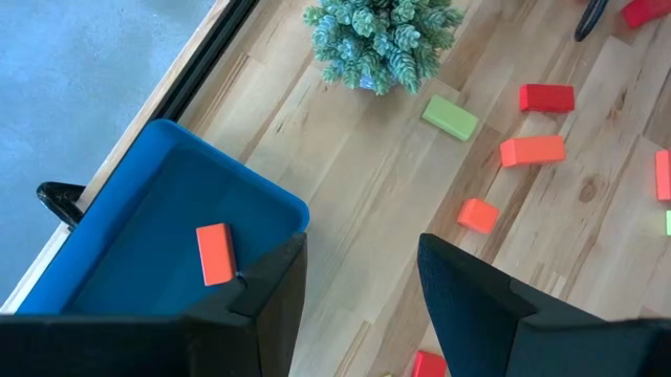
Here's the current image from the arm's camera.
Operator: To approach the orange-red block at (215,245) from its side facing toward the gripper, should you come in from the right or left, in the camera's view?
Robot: right
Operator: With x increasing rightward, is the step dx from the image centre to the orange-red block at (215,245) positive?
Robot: no
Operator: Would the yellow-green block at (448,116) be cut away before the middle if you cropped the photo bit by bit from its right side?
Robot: yes
